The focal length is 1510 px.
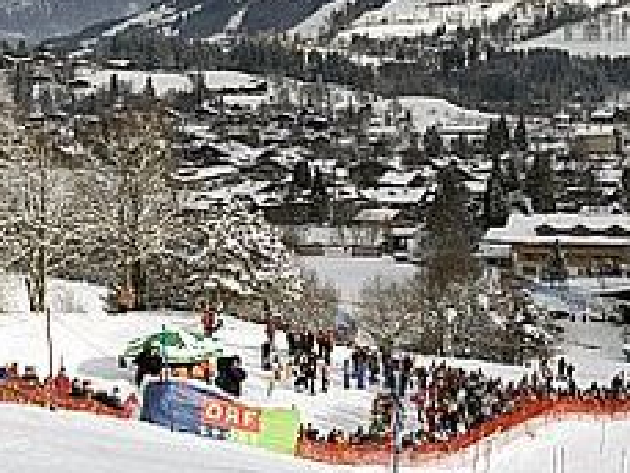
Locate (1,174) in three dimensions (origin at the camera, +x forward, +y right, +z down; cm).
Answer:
(4577, -950, -188)

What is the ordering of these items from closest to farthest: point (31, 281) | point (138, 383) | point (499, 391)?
point (138, 383) < point (499, 391) < point (31, 281)

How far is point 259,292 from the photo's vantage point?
53751 mm

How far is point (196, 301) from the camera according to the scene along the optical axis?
175 ft

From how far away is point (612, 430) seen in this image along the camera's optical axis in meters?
36.4

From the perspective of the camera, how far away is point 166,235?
49.6 m

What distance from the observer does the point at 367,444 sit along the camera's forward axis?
27593 millimetres

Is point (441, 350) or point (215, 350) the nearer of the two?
point (215, 350)

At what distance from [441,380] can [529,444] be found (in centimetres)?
565

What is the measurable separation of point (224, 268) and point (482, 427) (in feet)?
75.1

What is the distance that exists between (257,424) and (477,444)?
6.72 metres

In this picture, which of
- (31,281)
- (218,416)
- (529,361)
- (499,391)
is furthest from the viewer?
(529,361)

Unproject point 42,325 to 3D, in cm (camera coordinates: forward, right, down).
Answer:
(3892, -697, 228)

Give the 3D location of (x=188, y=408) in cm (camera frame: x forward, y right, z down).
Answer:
(2495, -207, 280)

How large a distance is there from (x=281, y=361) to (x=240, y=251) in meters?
17.7

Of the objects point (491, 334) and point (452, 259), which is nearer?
point (491, 334)

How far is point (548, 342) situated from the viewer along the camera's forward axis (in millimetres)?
62860

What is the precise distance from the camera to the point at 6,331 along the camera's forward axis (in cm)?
3755

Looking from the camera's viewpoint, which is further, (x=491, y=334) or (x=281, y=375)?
(x=491, y=334)

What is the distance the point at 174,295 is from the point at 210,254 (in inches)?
95.6

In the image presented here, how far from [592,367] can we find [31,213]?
22.2 meters

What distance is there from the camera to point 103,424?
21.2 meters

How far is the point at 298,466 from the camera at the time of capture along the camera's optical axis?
70.8 ft
